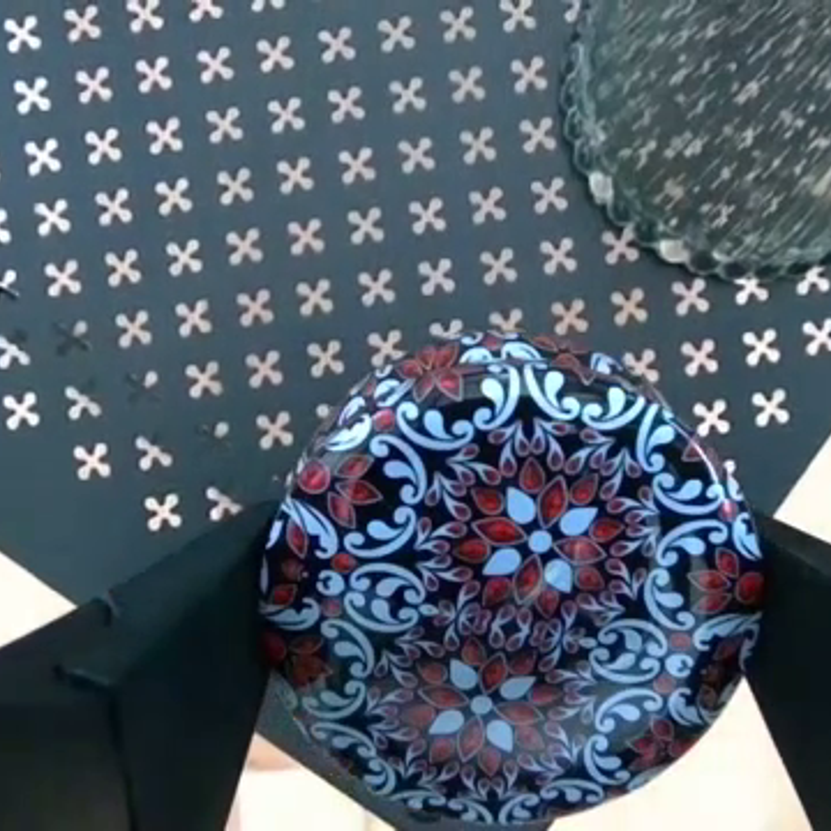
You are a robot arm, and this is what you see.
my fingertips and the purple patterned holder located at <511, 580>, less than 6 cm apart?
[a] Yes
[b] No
[a] Yes
